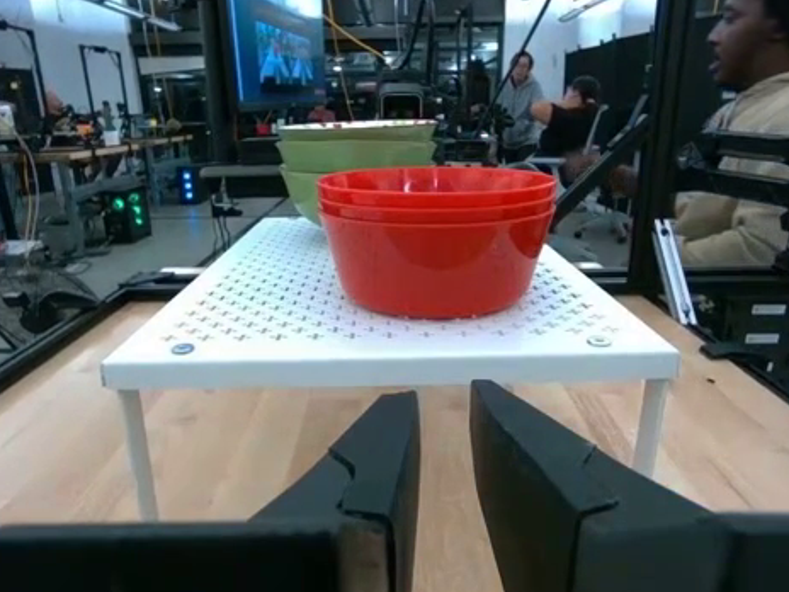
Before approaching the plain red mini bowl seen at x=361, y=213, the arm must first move 0.9 inches left and 0.3 inches up.
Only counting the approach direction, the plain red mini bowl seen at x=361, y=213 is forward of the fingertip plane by 6.0 inches.
